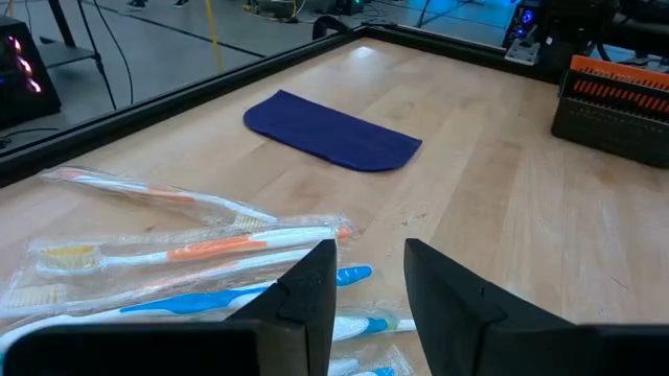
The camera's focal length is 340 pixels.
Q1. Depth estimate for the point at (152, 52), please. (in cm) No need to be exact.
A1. 287 cm

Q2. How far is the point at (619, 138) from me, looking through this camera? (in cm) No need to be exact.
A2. 38 cm

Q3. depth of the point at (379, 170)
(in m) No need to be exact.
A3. 0.33 m

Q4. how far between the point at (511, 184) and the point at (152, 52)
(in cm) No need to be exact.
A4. 330 cm

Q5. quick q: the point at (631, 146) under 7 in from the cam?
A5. No

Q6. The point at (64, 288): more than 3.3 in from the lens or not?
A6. Yes

